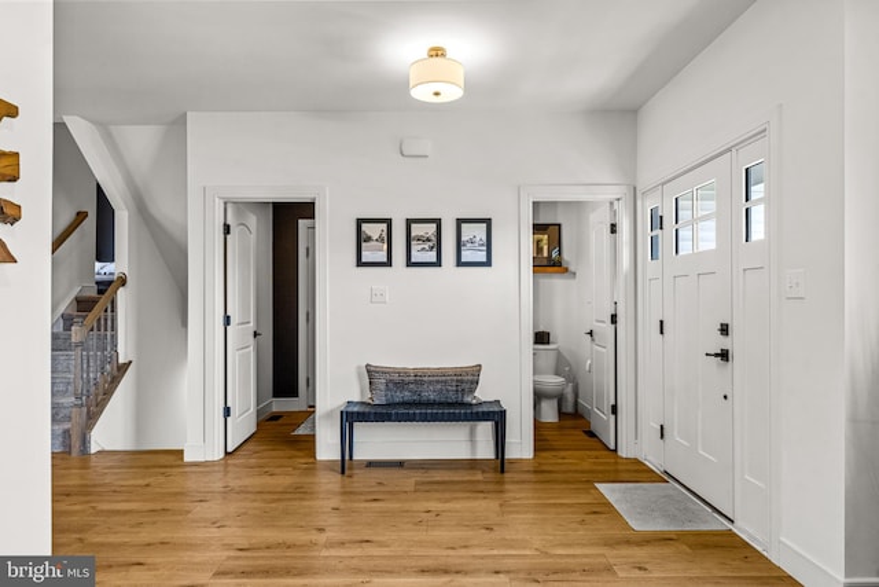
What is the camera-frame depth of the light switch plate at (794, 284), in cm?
225.0
